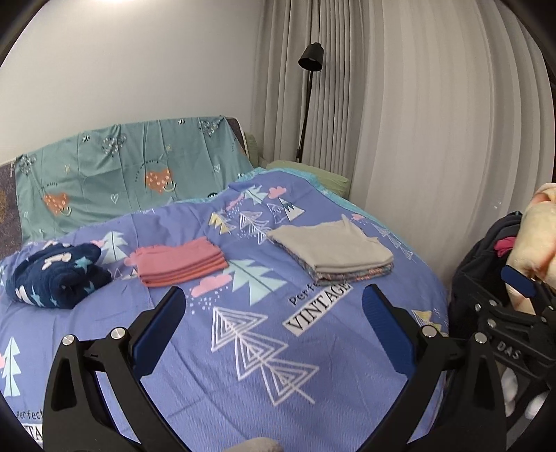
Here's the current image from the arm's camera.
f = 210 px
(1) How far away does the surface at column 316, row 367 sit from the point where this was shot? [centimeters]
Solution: It's 25.5 cm away.
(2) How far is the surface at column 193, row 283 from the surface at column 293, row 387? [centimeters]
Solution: About 27.4 cm apart.
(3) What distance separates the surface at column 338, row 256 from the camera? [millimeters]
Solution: The surface at column 338, row 256 sits about 414 mm away.
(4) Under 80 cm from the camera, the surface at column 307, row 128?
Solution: no
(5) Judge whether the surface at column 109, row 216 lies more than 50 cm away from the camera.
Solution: yes
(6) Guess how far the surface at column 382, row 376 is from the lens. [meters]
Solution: I'd say 0.232 m.
